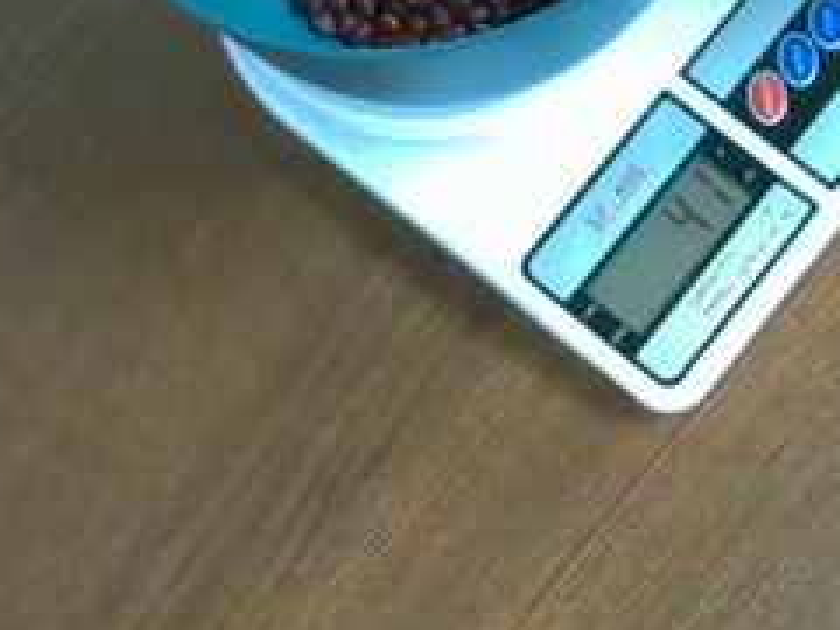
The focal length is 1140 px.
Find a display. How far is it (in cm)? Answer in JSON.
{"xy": [705, 204], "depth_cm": 32.1}
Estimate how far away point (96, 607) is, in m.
0.337
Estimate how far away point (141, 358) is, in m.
0.352
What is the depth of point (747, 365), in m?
0.329
